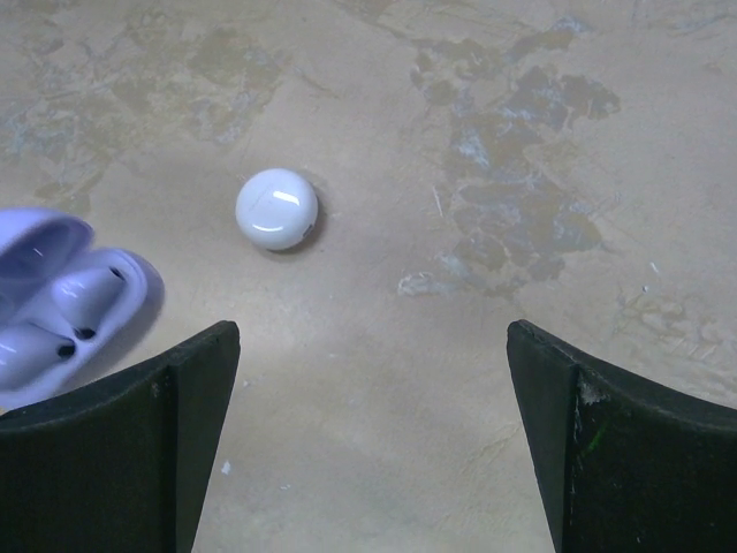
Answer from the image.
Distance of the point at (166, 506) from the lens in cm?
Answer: Depth: 9.9 cm.
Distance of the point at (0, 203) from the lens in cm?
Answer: Depth: 32.0 cm.
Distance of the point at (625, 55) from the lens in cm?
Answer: Depth: 27.1 cm.
